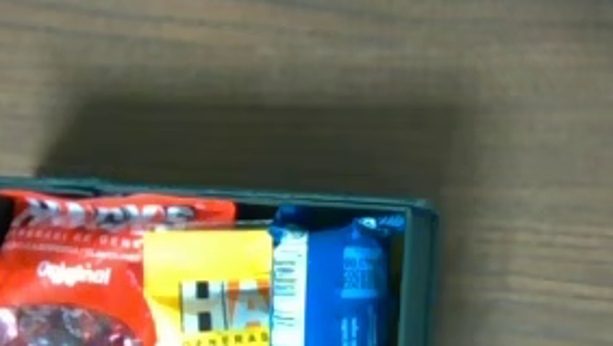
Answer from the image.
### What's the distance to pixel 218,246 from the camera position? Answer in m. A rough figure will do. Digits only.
0.28

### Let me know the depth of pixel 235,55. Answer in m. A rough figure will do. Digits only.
0.33

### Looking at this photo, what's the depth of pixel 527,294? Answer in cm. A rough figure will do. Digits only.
29

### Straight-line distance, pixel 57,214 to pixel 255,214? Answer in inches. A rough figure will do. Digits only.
4

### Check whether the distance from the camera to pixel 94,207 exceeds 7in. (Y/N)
Y

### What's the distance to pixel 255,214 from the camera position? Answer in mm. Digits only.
308

